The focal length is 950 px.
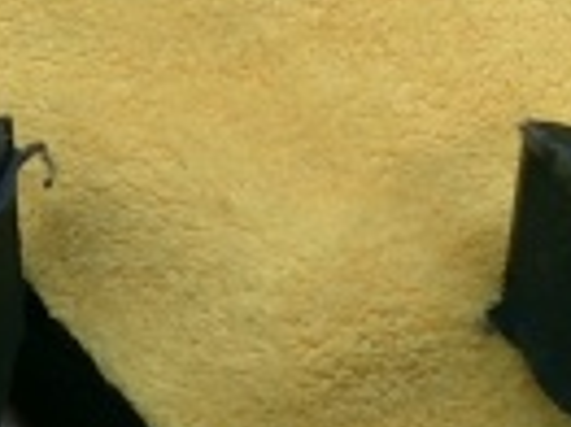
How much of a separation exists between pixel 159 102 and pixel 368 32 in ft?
0.089

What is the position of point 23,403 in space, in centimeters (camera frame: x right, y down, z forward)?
(-2.7, 1.9, 9.5)

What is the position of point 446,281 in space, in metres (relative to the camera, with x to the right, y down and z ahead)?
(0.016, 0.007, 0.101)

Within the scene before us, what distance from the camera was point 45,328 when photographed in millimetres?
95

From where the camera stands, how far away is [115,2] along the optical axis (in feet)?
0.374

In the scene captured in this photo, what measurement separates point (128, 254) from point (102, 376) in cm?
1.3

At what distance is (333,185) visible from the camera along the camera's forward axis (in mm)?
104

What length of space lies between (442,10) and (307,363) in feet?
0.160

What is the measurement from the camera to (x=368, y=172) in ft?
0.345

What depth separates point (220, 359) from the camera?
9.5 centimetres

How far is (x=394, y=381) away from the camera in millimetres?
97

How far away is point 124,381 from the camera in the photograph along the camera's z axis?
93mm

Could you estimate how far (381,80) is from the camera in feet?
0.366

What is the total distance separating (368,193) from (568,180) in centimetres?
2.2

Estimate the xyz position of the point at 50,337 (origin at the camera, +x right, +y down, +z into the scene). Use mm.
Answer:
(-24, 13, 95)

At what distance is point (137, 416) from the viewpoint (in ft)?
0.305

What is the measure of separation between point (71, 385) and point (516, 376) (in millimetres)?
44
